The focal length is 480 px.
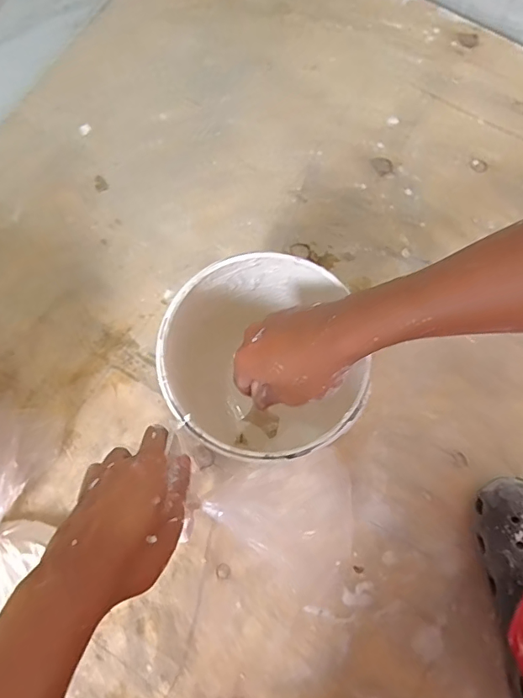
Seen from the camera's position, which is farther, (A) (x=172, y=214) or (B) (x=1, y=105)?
(B) (x=1, y=105)

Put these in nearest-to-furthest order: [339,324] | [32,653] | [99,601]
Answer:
[32,653], [99,601], [339,324]

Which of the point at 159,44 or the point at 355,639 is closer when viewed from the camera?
the point at 355,639

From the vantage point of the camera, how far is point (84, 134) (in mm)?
660

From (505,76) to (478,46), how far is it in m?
0.06

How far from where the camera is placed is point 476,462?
0.56 meters

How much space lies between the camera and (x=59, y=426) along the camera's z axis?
558 millimetres

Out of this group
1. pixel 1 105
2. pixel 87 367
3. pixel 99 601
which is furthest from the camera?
pixel 1 105

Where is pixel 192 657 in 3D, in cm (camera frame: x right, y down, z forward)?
(-7.5, 33.1, 51.3)

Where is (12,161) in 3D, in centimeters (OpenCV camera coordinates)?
(-33.6, -25.2, 64.2)

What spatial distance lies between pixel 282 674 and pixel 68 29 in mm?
962

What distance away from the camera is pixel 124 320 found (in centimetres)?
60.1

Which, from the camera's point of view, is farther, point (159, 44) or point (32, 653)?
point (159, 44)

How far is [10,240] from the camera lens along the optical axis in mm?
623

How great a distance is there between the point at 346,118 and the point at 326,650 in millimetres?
667

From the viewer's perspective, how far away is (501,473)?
1.828ft

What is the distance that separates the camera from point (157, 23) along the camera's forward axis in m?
0.70

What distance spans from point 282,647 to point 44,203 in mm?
614

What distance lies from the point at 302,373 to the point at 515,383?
0.35m

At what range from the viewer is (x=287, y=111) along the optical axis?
2.185 ft

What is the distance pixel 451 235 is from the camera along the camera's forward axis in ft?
2.05

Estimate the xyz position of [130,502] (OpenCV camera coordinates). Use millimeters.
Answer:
(-90, 105, 327)

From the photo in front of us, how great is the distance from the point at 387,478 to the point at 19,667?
0.41 m
